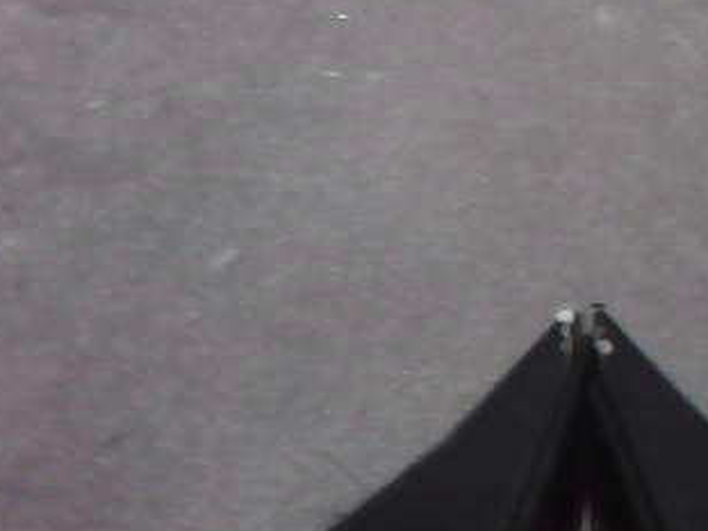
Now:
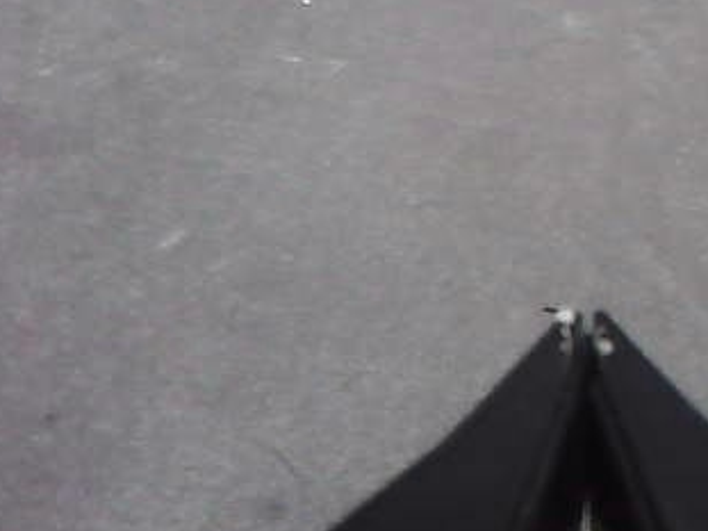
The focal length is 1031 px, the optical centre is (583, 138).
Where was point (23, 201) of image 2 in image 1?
[79, 231]
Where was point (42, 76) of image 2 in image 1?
[91, 108]
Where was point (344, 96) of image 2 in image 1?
[383, 107]
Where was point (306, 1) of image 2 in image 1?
[342, 16]
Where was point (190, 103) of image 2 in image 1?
[234, 125]
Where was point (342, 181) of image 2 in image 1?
[385, 190]
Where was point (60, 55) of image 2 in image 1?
[107, 87]
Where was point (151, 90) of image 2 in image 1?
[196, 114]
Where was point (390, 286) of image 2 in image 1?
[437, 291]
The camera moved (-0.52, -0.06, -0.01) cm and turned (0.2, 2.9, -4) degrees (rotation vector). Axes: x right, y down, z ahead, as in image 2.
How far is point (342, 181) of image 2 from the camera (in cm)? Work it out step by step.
In image 1: (385, 190)
Lens distortion: small
Corrected for the turn = (385, 190) rotated by (-0.2, -2.9, 4) degrees = (327, 178)
Parallax in x = 327 - 342 = -15 px
Pixels from centre = 327 - 583 = -256 px
Depth = (focal length × move right - pixels from centre × move ahead) / parallax = (1031 × (-0.52) - (-256) × (-0.01)) / (-15) = (-536.12 - 2.56) / (-15) = -538.68 / (-15) = 35.9 cm
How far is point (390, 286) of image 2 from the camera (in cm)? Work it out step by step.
In image 1: (437, 291)
Lens distortion: small
Corrected for the turn = (437, 291) rotated by (-0.2, -2.9, 4) degrees = (373, 284)
Parallax in x = 373 - 390 = -17 px
Pixels from centre = 373 - 583 = -210 px
Depth = (focal length × move right - pixels from centre × move ahead) / parallax = (1031 × (-0.52) - (-210) × (-0.01)) / (-17) = (-536.12 - 2.1) / (-17) = -538.22 / (-17) = 31.7 cm
